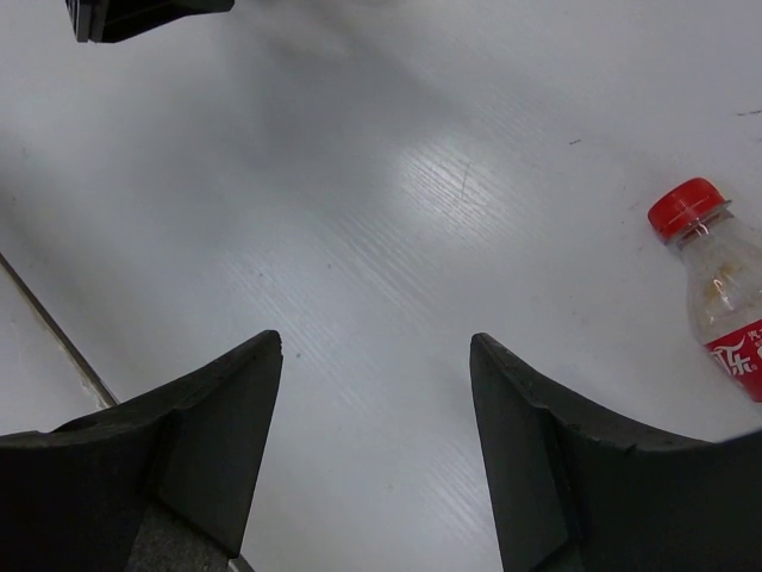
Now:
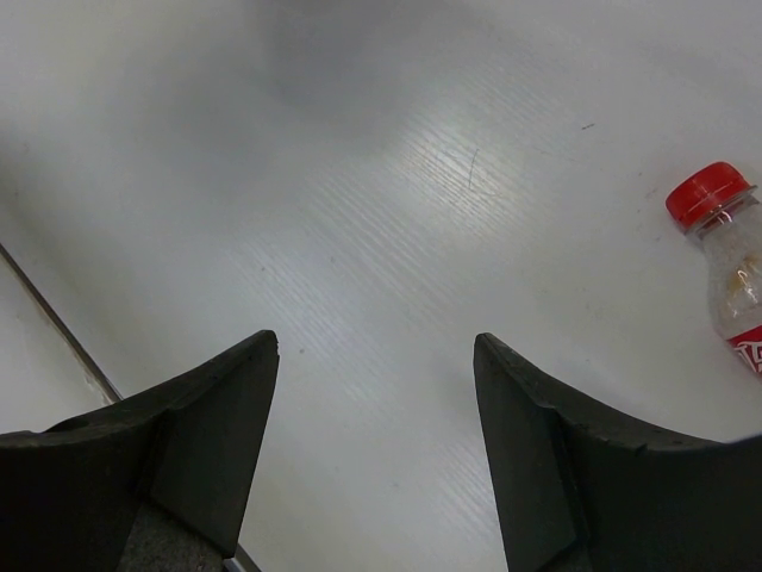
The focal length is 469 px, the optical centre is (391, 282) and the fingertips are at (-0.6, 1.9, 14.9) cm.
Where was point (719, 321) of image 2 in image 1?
[697, 327]
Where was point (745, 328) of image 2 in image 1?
[721, 333]
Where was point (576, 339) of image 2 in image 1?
[565, 343]
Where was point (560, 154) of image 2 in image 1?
[548, 167]
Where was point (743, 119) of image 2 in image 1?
[719, 138]
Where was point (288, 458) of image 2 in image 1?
[284, 461]
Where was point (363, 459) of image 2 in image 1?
[358, 461]
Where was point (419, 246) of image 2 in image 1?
[413, 254]
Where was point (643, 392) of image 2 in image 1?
[628, 394]
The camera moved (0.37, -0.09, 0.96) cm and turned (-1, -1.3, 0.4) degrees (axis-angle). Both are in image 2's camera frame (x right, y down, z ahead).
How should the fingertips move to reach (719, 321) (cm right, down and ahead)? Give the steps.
In image 1: (697, 327)
Lens distortion: small
With the camera's turn undone = (697, 327) rotated by (1, 1.3, -0.4) degrees = (712, 317)
Parallax in x = 712 - 719 = -7 px, too small to triangulate
Depth ≈ 20.3 cm
Right of the camera ≈ 14.4 cm
Down from the camera ≈ 1.7 cm
Offset = (right, down, depth) - fingertips = (14.4, 1.7, 20.3) - (-0.6, 1.9, 14.9) = (15.0, -0.2, 5.4) cm
If I closed now, would that point be between the fingertips? no
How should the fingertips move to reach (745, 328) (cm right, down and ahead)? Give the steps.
In image 1: (721, 333)
Lens distortion: small
With the camera's turn undone = (721, 333) rotated by (1, 1.3, -0.4) degrees = (737, 323)
Parallax in x = 737 - 745 = -8 px, too small to triangulate
Depth ≈ 18.7 cm
Right of the camera ≈ 14.3 cm
Down from the camera ≈ 1.8 cm
Offset = (right, down, depth) - fingertips = (14.3, 1.8, 18.7) - (-0.6, 1.9, 14.9) = (14.9, -0.1, 3.8) cm
If I closed now, would that point be between the fingertips? no
